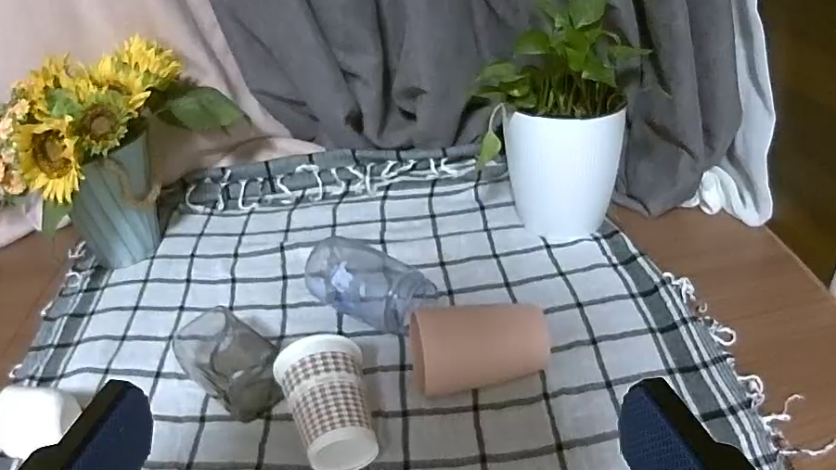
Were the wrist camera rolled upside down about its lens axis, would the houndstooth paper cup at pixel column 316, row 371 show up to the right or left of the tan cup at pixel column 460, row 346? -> Right.
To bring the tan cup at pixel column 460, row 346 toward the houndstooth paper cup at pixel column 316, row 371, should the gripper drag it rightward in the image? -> No.
